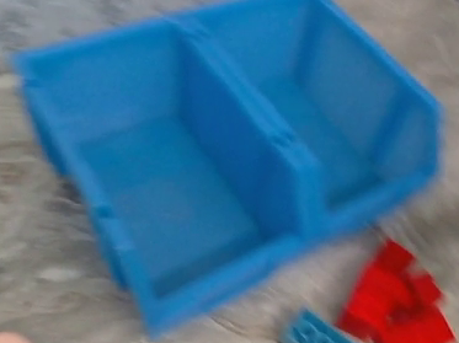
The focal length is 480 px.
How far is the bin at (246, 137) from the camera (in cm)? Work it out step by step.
Real span: about 24.3 cm
Edges: (179, 12), (308, 250)
Span in the image = sqrt((308 - 179)^2 + (250 - 12)^2) = 271 px
Distance = focal length * real span / span in the image = 480 * 24.3 / 271 = 43.0 cm
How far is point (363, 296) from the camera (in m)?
0.40
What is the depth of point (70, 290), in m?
0.40
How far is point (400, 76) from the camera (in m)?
0.44
